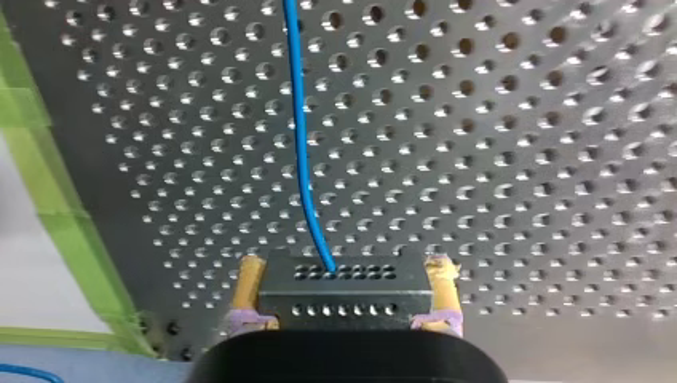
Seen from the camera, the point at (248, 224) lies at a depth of thirty-two centimetres.
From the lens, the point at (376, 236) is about thirty centimetres away.
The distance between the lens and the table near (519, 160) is twenty-five centimetres.
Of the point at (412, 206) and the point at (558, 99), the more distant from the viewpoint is the point at (412, 206).
